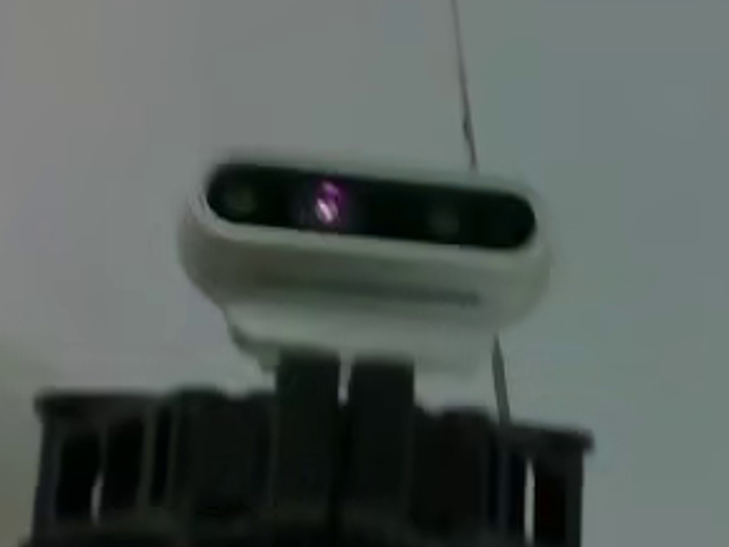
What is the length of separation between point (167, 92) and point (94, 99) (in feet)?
0.112

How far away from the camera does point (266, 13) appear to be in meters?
0.756

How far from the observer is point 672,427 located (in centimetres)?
78.8

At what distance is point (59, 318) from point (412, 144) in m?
0.192

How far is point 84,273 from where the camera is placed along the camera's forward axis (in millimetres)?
770

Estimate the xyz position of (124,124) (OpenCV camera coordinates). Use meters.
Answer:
(-0.113, -0.071, 0.761)

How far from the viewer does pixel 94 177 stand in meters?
0.764

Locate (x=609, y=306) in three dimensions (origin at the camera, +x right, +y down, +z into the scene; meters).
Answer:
(0.125, 0.016, 0.778)

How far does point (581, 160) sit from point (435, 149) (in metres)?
0.074

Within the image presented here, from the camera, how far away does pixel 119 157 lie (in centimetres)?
76.3

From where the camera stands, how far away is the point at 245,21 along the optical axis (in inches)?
29.77

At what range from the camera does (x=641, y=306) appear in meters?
0.779

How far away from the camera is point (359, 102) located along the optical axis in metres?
0.762

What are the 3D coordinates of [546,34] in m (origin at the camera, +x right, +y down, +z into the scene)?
(0.090, -0.119, 0.759)

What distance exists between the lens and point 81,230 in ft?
2.517

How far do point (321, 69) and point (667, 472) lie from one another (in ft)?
0.897

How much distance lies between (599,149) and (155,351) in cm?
24.3
